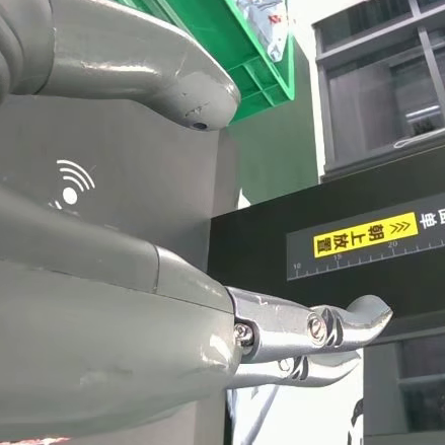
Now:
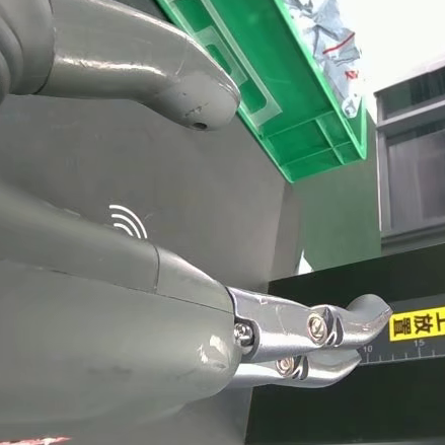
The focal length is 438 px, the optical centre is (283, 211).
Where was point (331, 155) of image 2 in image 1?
[262, 98]
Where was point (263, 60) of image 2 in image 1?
[187, 9]
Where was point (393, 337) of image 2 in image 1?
[317, 254]
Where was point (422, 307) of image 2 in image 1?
[340, 228]
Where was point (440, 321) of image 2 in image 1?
[354, 238]
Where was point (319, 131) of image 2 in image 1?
[248, 75]
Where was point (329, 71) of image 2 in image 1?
[254, 16]
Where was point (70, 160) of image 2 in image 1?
[13, 122]
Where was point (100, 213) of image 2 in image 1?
[49, 168]
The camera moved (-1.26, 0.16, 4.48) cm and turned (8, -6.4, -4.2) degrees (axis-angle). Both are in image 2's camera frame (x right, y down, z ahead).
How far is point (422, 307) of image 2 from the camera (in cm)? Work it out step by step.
Same point in image 1: (340, 228)
Lens distortion: small
Corrected for the turn = (340, 228) rotated by (-8, 6.4, 4.2) degrees = (388, 297)
Shift in x = 388 - 422 = -34 px
Pixels from centre = 388 - 283 = 105 px
Depth = (focal length × move right - pixels from centre × move ahead) / shift = (438 × (-1.26) - 105 × 4.48) / (-34) = (-551.88 - 470.4) / (-34) = -1022.28 / (-34) = 30.1 cm
